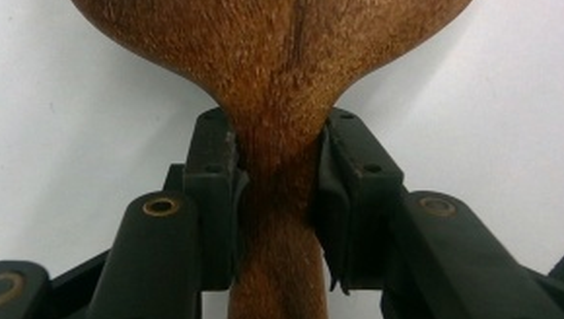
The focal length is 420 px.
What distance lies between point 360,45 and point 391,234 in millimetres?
34

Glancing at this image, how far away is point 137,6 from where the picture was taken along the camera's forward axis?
0.222ft

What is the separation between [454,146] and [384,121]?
0.069 ft

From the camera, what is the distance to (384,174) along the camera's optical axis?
73mm

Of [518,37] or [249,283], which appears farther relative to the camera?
[518,37]

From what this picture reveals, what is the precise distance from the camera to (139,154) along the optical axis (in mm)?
109

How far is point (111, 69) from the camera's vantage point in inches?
4.08

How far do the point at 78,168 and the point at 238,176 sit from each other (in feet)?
0.17

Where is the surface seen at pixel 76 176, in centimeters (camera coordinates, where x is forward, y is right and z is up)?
(10.8, -5.5, -0.4)

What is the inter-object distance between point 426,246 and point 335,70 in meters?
0.04

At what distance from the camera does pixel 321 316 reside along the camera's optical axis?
9.3cm

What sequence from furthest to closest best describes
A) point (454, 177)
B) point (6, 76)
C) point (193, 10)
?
1. point (454, 177)
2. point (6, 76)
3. point (193, 10)

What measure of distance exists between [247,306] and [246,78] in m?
0.05

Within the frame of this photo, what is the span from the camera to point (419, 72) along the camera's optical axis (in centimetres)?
11.4

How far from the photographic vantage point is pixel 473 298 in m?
0.06

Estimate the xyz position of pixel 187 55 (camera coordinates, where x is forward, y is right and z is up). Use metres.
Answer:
(0.073, -0.017, 0.018)

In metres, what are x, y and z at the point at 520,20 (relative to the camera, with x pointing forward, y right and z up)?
(0.114, 0.061, 0.036)

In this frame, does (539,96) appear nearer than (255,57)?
No

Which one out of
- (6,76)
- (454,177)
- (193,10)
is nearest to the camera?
(193,10)

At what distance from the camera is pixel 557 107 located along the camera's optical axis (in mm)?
120

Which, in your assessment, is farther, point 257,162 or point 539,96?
point 539,96

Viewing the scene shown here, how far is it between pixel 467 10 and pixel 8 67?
118 millimetres

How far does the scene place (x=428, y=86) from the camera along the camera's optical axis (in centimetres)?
11.5
